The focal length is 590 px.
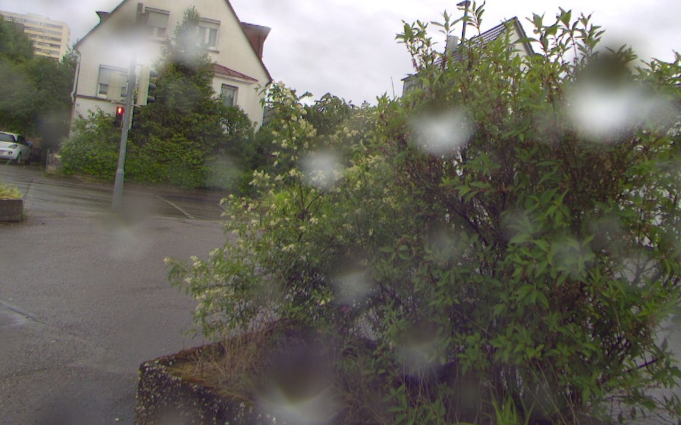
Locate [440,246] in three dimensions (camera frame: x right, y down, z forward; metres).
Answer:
(0.44, 0.14, 2.62)

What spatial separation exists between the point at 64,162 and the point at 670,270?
81.4 feet

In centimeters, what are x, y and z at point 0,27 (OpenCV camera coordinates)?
(-2148, -1135, 3854)

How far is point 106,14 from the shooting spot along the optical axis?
99.0ft

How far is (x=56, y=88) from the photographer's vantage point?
30396mm

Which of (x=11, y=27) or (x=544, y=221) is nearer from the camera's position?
(x=544, y=221)

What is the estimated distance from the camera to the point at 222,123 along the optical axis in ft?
90.5

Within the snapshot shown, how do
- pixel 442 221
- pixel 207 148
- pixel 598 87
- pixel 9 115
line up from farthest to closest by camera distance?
pixel 9 115, pixel 207 148, pixel 442 221, pixel 598 87

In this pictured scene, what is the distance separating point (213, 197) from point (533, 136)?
23767 millimetres

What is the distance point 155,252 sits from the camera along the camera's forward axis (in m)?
8.00

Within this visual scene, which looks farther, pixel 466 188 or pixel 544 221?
pixel 466 188

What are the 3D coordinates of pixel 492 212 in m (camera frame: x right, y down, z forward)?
(0.58, 0.00, 2.24)

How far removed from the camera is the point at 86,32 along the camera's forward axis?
2602cm

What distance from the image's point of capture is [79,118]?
87.5ft

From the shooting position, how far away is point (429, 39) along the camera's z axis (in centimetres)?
239

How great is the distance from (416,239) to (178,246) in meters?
6.47

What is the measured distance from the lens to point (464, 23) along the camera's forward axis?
2350 millimetres

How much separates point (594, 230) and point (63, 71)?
108 ft

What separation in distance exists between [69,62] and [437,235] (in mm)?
33526

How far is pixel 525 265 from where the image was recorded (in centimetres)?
238

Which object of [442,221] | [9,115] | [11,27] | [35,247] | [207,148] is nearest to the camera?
[442,221]

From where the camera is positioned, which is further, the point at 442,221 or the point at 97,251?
the point at 97,251

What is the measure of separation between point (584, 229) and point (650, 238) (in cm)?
38
